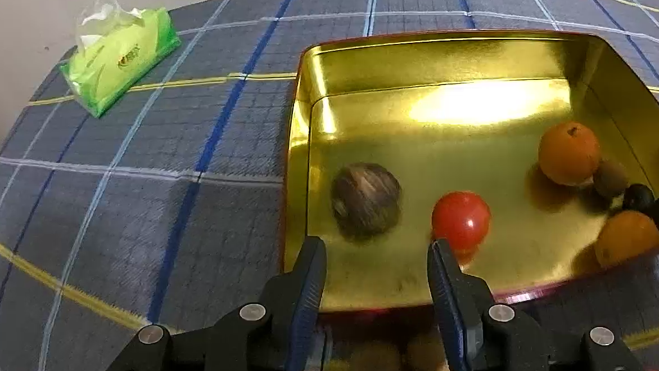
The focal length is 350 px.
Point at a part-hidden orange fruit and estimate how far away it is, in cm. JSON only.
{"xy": [568, 150], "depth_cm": 17.9}
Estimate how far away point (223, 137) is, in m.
0.245
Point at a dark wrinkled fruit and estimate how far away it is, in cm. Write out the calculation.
Pixel: (365, 191)
Opposite edges: (332, 200), (399, 200)
Apparent size = 399 - 332 = 67 px
Real size: about 3.6 cm
Distance from the camera = focal length * real size / apparent size = 350 * 3.6 / 67 = 18.8 cm
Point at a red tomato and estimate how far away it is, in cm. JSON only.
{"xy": [461, 216], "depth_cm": 16.2}
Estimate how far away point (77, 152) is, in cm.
25.0
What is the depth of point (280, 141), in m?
0.239
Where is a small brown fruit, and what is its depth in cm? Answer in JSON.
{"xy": [612, 180], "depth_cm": 17.5}
